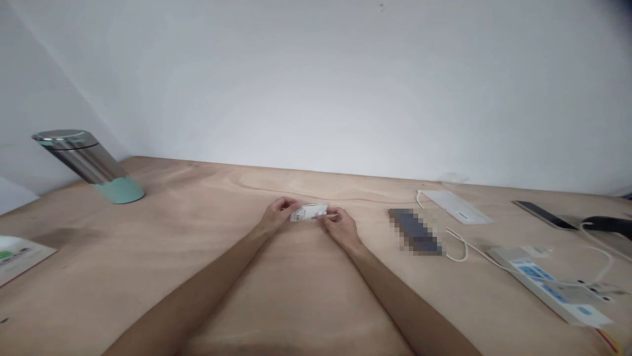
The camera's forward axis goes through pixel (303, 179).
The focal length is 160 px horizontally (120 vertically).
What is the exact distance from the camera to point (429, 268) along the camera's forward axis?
1.145 feet

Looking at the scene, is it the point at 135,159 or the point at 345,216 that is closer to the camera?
the point at 345,216

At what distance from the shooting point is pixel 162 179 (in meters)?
0.49

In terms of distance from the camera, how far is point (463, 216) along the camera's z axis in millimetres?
543

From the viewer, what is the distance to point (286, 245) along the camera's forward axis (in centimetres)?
35.4

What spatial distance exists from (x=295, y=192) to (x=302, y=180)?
89 millimetres

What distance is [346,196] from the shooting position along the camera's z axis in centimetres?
55.3

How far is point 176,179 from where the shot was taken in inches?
19.54

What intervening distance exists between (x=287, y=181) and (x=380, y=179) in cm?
43.1

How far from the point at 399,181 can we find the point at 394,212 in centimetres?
28.7

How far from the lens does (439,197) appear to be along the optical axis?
24.31 inches

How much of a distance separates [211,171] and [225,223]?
0.28 m

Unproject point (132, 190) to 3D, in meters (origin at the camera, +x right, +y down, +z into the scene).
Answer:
(-0.449, 0.040, 0.408)

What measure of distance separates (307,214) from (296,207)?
0.05m

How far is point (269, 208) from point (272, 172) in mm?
270

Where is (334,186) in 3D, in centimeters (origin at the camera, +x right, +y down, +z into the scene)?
(11.9, 3.8, 59.4)

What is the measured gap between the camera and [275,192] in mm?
516

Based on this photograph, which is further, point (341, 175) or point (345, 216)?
point (341, 175)

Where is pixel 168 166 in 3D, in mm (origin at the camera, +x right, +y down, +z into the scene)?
(-493, -60, 568)

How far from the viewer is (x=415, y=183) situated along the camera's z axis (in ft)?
2.33
